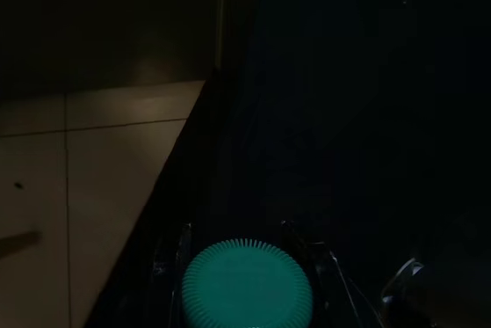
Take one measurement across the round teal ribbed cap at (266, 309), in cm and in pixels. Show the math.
Physical size ≈ 2.6 cm
Endpoints: (184, 309), (312, 309)
Apparent size = 312 − 184 = 128 px
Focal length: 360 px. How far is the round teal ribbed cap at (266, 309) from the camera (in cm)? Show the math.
Depth = focal length × physical size / apparent size = 360 × 2.6 / 128 = 7.3 cm
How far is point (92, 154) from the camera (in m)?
0.72
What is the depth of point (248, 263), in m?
0.08
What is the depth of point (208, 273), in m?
0.07
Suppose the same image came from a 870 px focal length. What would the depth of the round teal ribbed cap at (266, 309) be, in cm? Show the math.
Depth = focal length × physical size / apparent size = 870 × 2.6 / 128 = 17.7 cm
